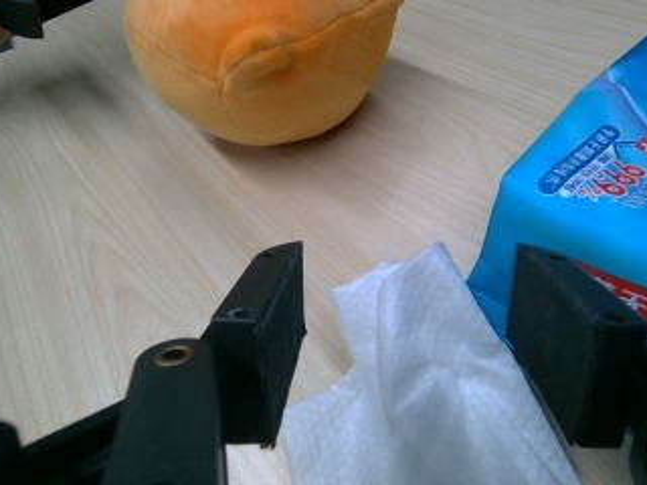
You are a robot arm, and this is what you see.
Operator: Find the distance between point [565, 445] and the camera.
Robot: 12.9 cm.
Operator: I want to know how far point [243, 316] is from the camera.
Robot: 7.5 cm.
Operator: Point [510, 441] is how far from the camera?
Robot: 12.1 cm.
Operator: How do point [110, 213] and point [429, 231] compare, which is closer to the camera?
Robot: Point [429, 231].
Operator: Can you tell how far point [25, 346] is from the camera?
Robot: 21.4 cm.
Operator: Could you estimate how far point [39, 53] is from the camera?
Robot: 45.2 cm.
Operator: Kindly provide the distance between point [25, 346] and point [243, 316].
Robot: 19.0 cm.
